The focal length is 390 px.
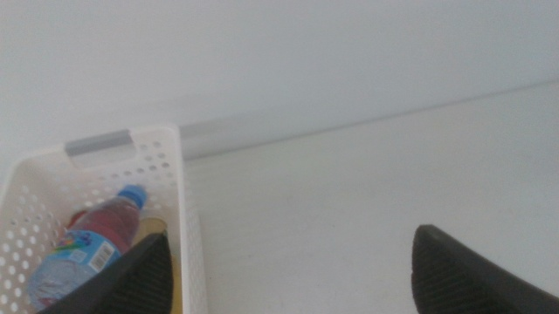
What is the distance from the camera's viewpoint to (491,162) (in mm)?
538

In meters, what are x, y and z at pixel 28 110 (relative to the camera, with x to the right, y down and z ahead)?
(-0.312, -0.058, 0.494)

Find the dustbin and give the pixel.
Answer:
(188,228)

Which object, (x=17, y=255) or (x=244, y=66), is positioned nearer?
(x=17, y=255)

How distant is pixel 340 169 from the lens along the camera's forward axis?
555mm

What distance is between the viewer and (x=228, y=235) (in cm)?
49.7

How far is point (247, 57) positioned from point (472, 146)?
0.34 metres

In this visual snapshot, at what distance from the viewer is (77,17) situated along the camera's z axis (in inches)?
16.75

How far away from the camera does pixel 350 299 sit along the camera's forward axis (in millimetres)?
426

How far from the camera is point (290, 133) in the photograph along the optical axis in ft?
2.04

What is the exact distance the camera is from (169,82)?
0.51 meters

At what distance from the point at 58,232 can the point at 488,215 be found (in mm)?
515

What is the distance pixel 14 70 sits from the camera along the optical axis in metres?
0.45

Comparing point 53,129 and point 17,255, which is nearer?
point 17,255

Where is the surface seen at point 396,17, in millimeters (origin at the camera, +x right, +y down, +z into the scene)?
(151, -181, 512)

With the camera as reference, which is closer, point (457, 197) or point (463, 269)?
point (463, 269)

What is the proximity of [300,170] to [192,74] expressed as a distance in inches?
7.69

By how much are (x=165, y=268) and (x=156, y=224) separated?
1.362ft
